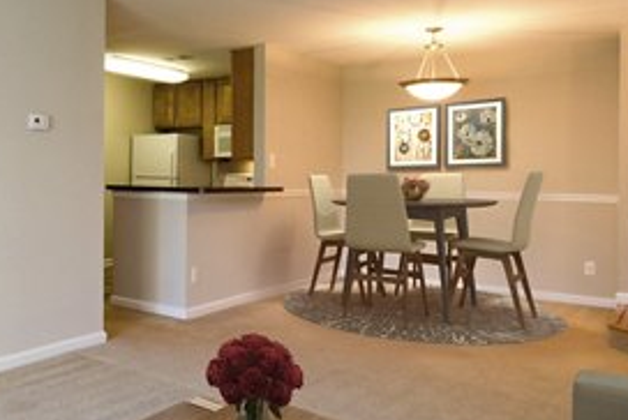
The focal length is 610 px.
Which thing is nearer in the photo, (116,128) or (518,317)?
(518,317)

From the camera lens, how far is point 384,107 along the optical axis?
6.93 meters

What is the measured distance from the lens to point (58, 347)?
11.9 ft

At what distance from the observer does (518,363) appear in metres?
4.17

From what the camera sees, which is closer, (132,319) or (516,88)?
(132,319)

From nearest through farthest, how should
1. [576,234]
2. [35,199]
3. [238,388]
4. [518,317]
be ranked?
[238,388]
[35,199]
[518,317]
[576,234]

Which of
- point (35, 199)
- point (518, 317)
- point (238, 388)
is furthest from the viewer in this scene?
point (518, 317)

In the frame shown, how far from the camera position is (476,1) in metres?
4.50

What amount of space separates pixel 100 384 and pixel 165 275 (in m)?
1.74

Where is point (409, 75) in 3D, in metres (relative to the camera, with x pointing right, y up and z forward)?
(0.94, 1.45, 6.84)

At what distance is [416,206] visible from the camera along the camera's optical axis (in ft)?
16.3

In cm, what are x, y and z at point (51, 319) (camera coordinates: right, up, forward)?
(-162, -69, 358)

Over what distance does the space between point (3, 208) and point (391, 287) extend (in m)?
4.15

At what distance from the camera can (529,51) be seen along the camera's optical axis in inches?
248

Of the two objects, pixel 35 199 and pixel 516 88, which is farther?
pixel 516 88

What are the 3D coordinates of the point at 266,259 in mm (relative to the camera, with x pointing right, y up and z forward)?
(-487, -462, 5882)

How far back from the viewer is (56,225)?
3.59m

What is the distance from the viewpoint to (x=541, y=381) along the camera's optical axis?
3.85 m

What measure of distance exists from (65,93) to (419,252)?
118 inches

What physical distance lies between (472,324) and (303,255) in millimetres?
1979

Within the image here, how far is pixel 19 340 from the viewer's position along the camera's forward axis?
336cm

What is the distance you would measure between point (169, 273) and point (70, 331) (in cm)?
123

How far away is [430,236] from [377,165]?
147 centimetres
